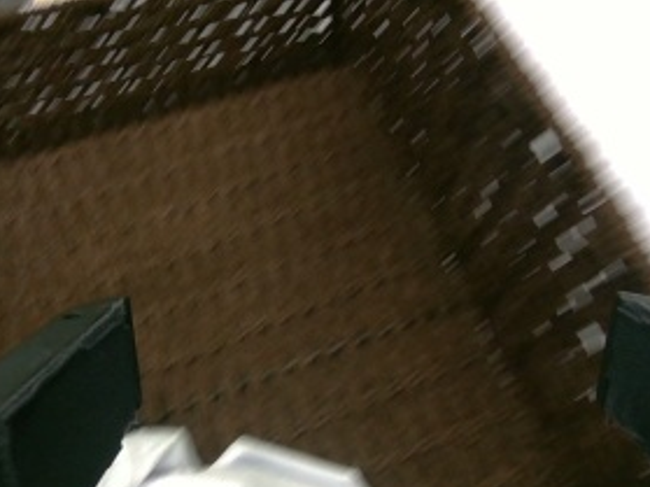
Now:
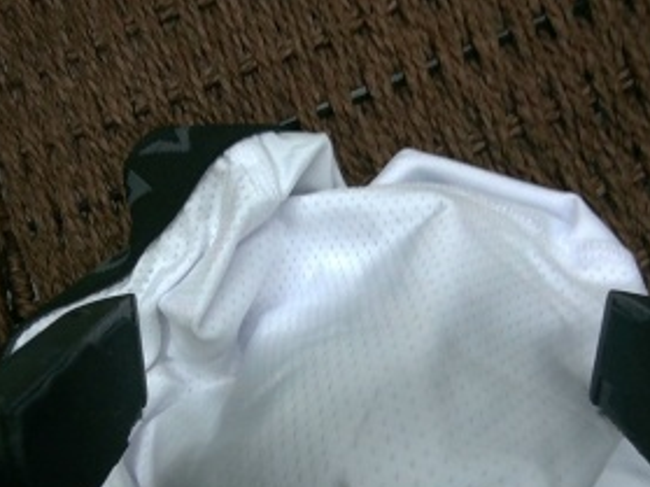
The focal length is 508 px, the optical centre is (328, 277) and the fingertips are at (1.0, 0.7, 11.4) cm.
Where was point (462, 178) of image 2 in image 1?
[273, 461]
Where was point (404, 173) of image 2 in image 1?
[234, 458]
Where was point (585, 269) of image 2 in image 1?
out of view
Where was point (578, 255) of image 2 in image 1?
out of view
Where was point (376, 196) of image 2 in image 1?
[202, 483]
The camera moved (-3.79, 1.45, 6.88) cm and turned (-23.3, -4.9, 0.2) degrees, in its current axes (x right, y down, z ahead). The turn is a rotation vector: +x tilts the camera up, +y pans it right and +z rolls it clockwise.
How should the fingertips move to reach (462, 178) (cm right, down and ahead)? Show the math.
Match in image 1: (273, 461)
Lens distortion: small
Corrected for the turn = (273, 461) rotated by (23.3, 4.9, -0.2) degrees = (319, 247)
Shift in x = 319 - 462 = -143 px
Pixels from centre = 319 - 328 = -9 px
Depth = (focal length · move right - pixels from centre · move ahead) / shift = (508 · (-3.79) - (-9) · 6.88) / (-143) = (-1925.32 - (-61.92)) / (-143) = -1863.4 / (-143) = 13.0 cm
Right of the camera = (x - centre x) · depth / focal length = (462 - 328) · 13.0 / 508 = 3.4 cm
Down from the camera = (y - centre y) · depth / focal length = (178 - 277) · 13.0 / 508 = -2.5 cm
Offset = (right, down, depth) - fingertips = (3.4, -2.5, 13.0) - (1.0, 0.7, 11.4) = (2.4, -3.2, 1.6) cm
Would the fingertips close on that exact spot? no
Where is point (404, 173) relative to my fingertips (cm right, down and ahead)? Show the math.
Match in image 1: (234, 458)
Lens distortion: small
Corrected for the turn = (234, 458) rotated by (23.3, 4.9, -0.2) degrees = (283, 244)
Shift in x = 283 - 404 = -121 px
Pixels from centre = 283 - 328 = -45 px
Depth = (focal length · move right - pixels from centre · move ahead) / shift = (508 · (-3.79) - (-45) · 6.88) / (-121) = (-1925.32 - (-309.6)) / (-121) = -1615.72 / (-121) = 13.4 cm
Right of the camera = (x - centre x) · depth / focal length = (404 - 328) · 13.4 / 508 = 2.0 cm
Down from the camera = (y - centre y) · depth / focal length = (173 - 277) · 13.4 / 508 = -2.7 cm
Offset = (right, down, depth) - fingertips = (2.0, -2.7, 13.4) - (1.0, 0.7, 11.4) = (1.0, -3.4, 2.0) cm
Would the fingertips close on that exact spot? no
